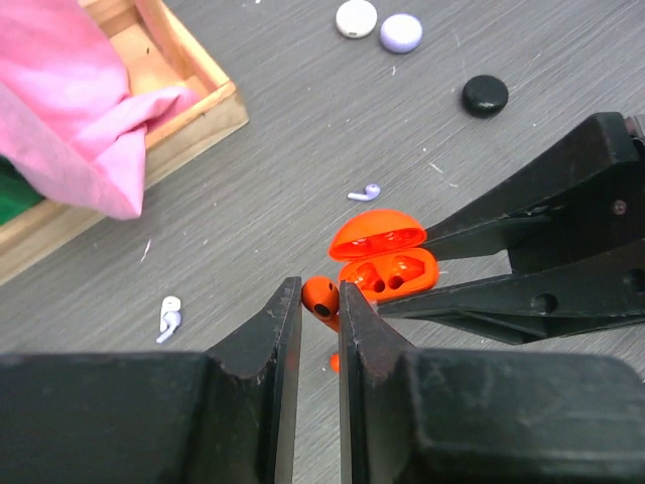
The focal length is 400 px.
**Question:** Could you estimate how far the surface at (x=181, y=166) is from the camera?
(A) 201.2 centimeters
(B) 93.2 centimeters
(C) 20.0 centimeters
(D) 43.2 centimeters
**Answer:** D

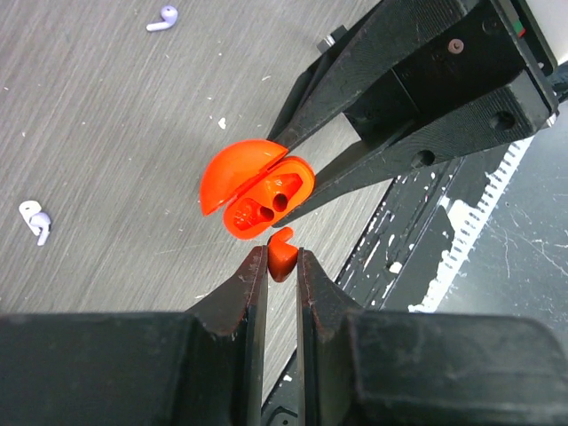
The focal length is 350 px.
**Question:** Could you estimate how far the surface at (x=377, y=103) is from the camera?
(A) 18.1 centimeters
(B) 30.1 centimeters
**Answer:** A

